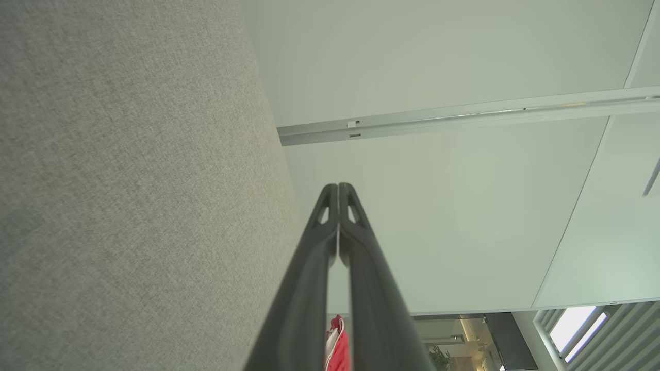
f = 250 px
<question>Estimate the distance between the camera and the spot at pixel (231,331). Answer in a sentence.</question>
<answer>In this image, the depth of the spot at pixel (231,331) is roughly 242 millimetres.</answer>
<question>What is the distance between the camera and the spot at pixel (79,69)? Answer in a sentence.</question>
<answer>The spot at pixel (79,69) has a depth from the camera of 127 millimetres.</answer>
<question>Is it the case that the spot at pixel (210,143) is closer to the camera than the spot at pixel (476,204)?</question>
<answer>Yes.</answer>
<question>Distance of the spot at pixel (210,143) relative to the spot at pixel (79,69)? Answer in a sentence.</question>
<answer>The actual distance between the spot at pixel (79,69) and the spot at pixel (210,143) is close to 112 millimetres.</answer>
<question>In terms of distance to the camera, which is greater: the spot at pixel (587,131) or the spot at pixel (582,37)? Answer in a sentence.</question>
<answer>For the spot at pixel (587,131) versus the spot at pixel (582,37), the deeper object is the spot at pixel (587,131).</answer>
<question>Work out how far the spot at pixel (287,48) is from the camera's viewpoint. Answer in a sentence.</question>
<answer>The spot at pixel (287,48) appears at a camera distance of 654 millimetres.</answer>
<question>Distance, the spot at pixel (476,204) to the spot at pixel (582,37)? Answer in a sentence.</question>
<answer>Between the spot at pixel (476,204) and the spot at pixel (582,37), the distance is 507 millimetres.</answer>
